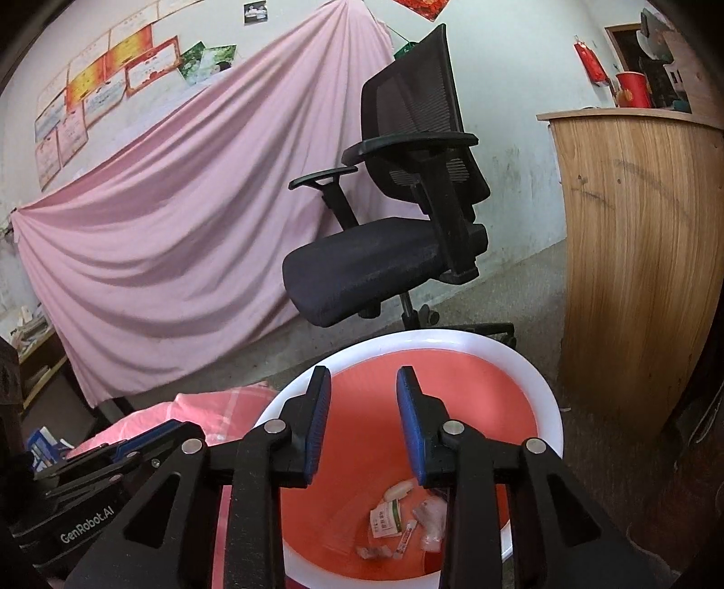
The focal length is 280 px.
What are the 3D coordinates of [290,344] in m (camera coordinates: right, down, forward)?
(-0.297, 0.177, 1.172)

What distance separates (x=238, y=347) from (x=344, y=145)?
33.74 inches

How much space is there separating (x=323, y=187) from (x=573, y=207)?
0.713 metres

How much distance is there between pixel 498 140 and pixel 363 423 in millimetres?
1407

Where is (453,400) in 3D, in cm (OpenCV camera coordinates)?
(10.9, 11.2, 29.6)

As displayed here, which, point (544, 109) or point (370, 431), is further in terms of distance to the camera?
point (544, 109)

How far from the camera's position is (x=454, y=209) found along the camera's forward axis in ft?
1.369

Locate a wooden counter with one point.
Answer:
(634, 254)

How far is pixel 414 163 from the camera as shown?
0.373 metres

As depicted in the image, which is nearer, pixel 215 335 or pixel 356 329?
pixel 215 335

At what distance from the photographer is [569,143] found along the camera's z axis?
0.357 m

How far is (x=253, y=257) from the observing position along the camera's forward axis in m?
0.948

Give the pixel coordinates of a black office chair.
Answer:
(398, 236)

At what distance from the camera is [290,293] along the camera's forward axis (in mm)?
568

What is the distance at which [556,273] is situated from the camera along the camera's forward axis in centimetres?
116.2

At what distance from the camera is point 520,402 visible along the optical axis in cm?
20.3

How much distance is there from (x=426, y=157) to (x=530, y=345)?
801 mm

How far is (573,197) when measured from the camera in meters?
0.414

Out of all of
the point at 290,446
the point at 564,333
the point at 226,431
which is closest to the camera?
the point at 290,446
